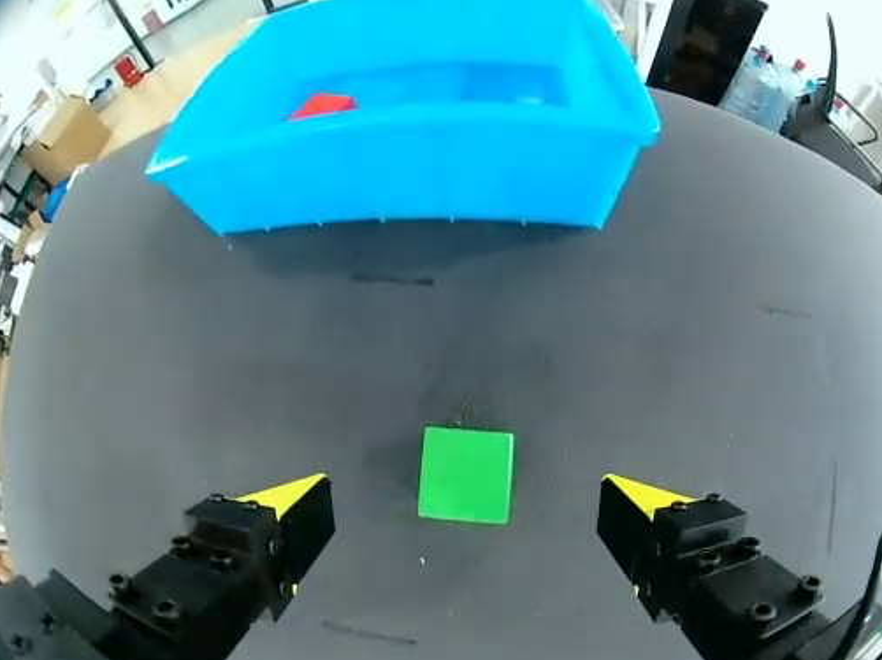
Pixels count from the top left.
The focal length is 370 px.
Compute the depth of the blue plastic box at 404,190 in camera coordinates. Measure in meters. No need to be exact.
0.15 meters

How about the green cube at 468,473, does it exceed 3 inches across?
nope

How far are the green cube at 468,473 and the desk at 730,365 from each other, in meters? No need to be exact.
0.13 meters

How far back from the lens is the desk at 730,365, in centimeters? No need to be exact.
15 centimeters

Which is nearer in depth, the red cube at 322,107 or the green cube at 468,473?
the green cube

